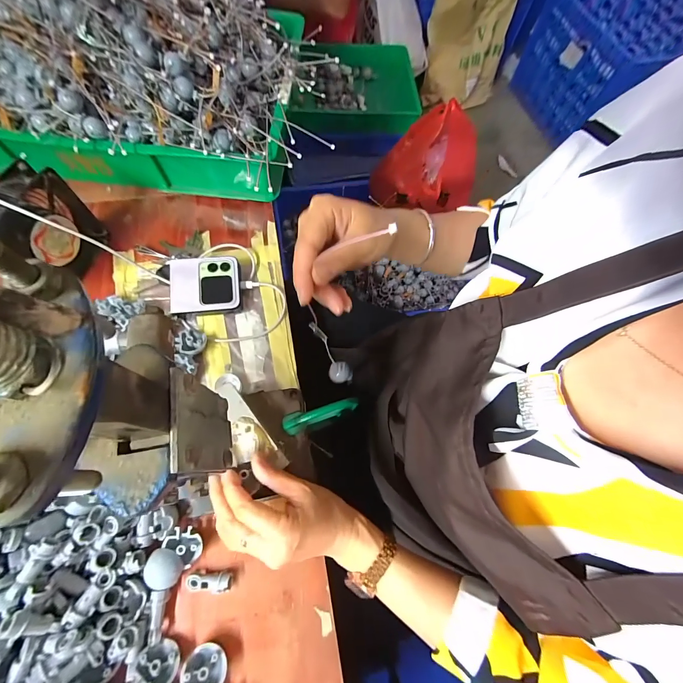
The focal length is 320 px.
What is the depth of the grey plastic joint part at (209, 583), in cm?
31.2
